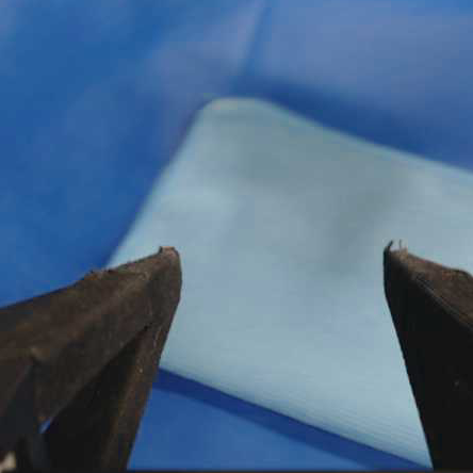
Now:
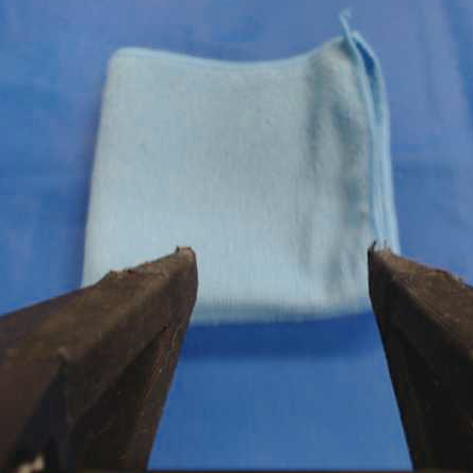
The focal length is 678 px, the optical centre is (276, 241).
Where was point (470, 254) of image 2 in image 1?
out of view
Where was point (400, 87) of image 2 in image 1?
out of view
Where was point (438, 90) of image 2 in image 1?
out of view
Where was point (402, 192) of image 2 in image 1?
out of view
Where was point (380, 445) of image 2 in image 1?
out of view
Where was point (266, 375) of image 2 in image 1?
out of view
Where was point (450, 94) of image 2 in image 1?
out of view
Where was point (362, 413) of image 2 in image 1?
out of view
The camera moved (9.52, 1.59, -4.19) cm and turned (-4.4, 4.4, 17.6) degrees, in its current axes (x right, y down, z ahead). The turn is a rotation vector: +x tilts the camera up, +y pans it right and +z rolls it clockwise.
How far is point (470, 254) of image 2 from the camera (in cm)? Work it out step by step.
Match in image 1: out of view, so can't triangulate
Estimated depth ≈ 29.5 cm
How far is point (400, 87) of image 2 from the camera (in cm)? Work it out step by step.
Match in image 1: out of view, so can't triangulate
Estimated depth ≈ 33.9 cm
